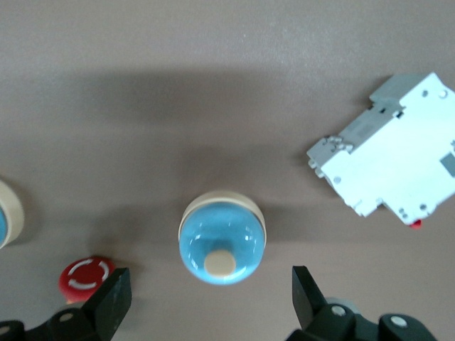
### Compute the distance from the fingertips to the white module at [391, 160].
roughly 12.1 centimetres

